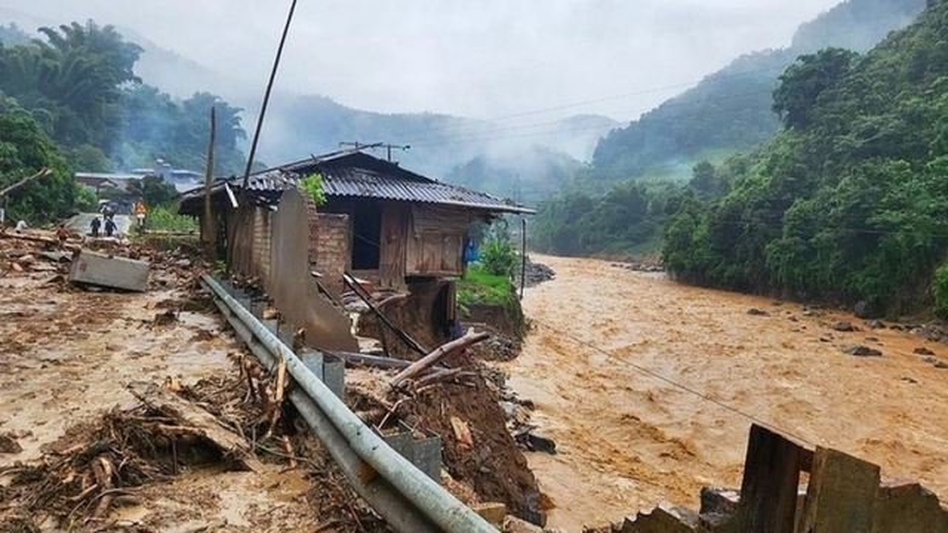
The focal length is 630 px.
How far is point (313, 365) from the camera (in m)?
3.75
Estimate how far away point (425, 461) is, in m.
2.74
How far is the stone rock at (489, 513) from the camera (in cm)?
225.0
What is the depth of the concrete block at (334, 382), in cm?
364.6
